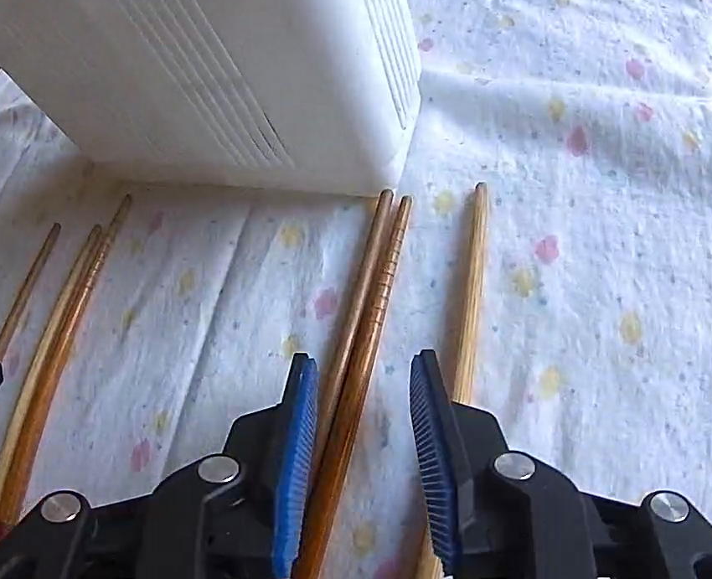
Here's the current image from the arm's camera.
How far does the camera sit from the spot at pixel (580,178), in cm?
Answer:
I'd estimate 15.2 cm.
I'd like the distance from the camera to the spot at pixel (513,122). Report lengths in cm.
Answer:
Maybe 16.6 cm.
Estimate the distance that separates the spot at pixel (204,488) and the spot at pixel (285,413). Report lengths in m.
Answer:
About 0.026 m, straight-line.
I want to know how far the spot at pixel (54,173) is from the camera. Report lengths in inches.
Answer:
About 9.0 in.
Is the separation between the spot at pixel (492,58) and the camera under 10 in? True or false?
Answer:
true
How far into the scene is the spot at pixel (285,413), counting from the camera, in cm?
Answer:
Looks like 9.8 cm.
